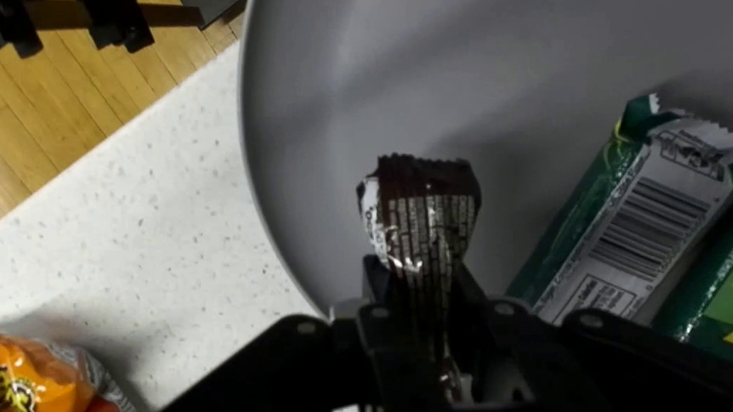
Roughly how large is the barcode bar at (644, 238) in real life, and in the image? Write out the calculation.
Actual span ≈ 3.1 cm
Edge pixels: (623, 271), (675, 191)
Apparent span = √((675 − 623)² + (271 − 191)²) = 95 px
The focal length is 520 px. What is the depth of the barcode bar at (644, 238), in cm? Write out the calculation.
Distance = focal length × actual span / apparent span = 520 × 3.1 / 95 = 17.0 cm
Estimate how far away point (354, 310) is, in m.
0.136
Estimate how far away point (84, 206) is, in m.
0.259
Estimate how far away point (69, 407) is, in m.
0.253
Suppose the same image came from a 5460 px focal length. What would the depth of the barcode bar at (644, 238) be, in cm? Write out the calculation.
Distance = focal length × actual span / apparent span = 5460 × 3.1 / 95 = 178.2 cm
